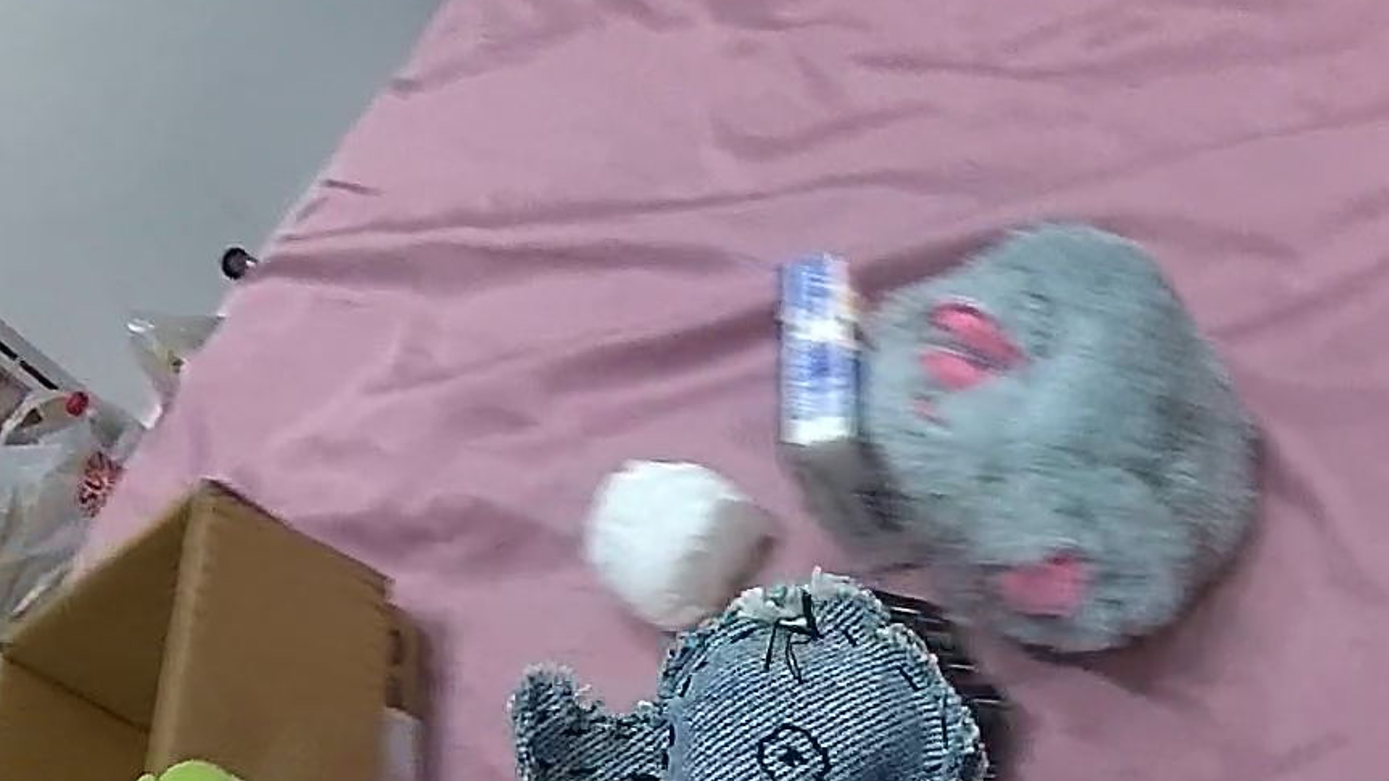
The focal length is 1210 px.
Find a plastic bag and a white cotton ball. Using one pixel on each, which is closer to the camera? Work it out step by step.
Plastic bag: at (4, 528), depth ≈ 131.4 cm
White cotton ball: at (675, 535), depth ≈ 32.0 cm
Comparison: 32.0 < 131.4
Answer: white cotton ball
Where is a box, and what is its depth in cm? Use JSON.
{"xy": [227, 636], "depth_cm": 31.6}
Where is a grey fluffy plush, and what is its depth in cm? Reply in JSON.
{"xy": [1059, 427], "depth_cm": 24.0}
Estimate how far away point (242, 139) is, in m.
1.457
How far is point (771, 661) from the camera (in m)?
0.146
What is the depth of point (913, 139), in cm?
41.2
